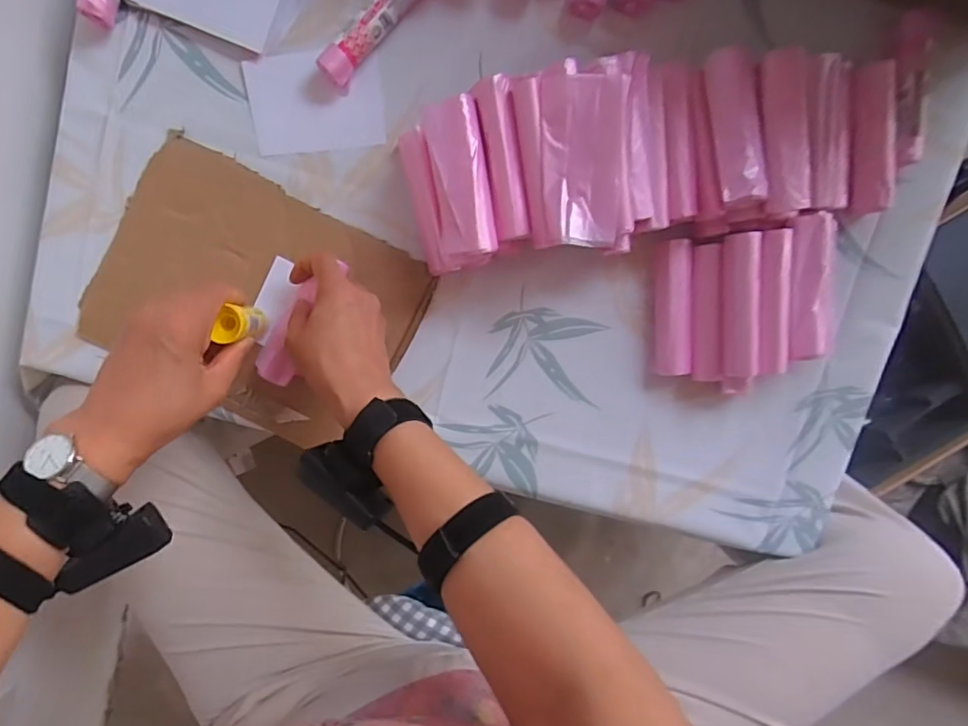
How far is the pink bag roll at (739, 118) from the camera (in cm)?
43.9
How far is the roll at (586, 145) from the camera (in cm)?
42.0
